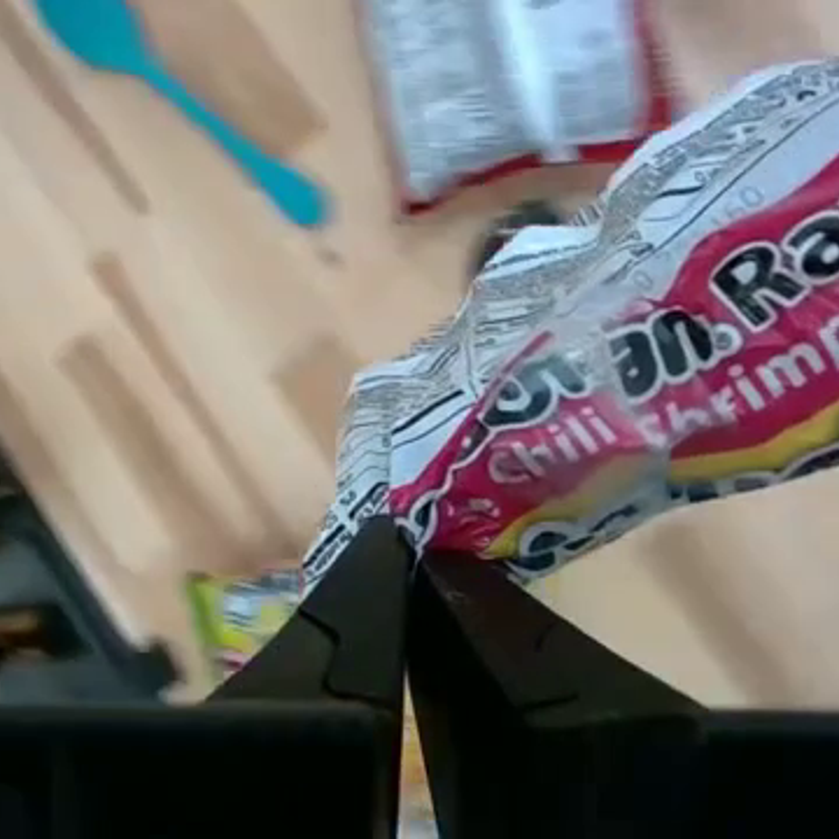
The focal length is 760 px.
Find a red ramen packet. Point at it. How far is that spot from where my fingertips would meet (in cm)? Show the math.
Where the fingertips would meet: pixel (410, 553), depth ≈ 10.9 cm
Red ramen packet: pixel (518, 80), depth ≈ 28.0 cm
Ahead = object depth - fingertip depth = 28.0 - 10.9 = 17.1 cm
Right of the fingertips ≈ 5.7 cm
Down from the fingertips ≈ -14.6 cm
Distance = sqrt(ahead^2 + right^2 + down^2) = sqrt(17.1^2 + 5.7^2 + (-14.6)^2) = 23.2 cm
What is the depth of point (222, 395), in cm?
36.4
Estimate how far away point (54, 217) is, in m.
0.38
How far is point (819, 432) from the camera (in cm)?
8.7
